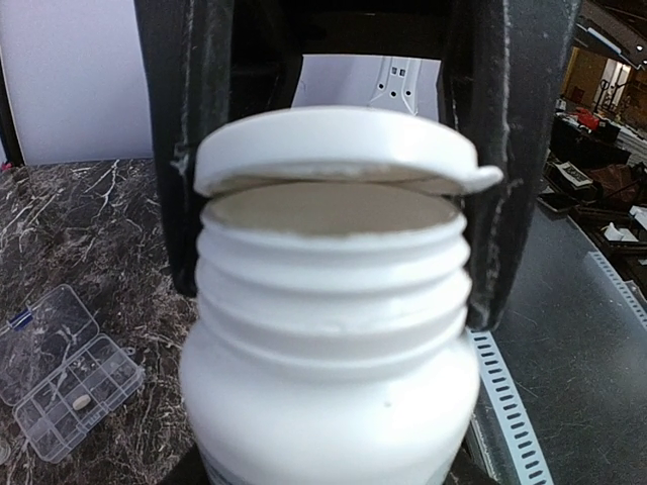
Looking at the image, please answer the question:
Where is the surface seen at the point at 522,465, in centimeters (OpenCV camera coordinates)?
(19.0, 20.4, 23.4)

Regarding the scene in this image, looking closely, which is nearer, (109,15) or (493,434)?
(493,434)

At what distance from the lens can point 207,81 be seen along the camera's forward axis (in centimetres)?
4.7

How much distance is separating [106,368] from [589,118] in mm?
4111

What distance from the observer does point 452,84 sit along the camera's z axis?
0.071 meters

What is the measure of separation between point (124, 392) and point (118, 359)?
37mm

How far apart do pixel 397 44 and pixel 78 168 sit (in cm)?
65.8

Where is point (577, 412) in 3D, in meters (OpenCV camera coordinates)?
(0.288, 0.186, 0.273)

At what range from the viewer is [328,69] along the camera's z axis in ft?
1.944

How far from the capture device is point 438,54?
88 millimetres

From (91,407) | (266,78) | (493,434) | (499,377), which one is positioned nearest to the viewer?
(266,78)

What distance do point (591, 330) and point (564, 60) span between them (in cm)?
50.5

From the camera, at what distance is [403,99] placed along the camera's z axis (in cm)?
39.0

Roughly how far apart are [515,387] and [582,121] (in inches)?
146.96

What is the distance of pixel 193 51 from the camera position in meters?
0.044

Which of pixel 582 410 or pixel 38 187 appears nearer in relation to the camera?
pixel 582 410

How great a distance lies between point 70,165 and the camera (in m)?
0.544

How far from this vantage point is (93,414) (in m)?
0.236

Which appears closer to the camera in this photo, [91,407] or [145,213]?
[91,407]

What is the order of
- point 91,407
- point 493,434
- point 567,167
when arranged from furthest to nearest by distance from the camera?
point 567,167, point 493,434, point 91,407

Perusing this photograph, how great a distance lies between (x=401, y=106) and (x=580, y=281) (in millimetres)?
400

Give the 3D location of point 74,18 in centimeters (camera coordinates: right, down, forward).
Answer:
(-45.4, -42.4, 44.6)

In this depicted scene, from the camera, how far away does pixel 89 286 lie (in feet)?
1.130
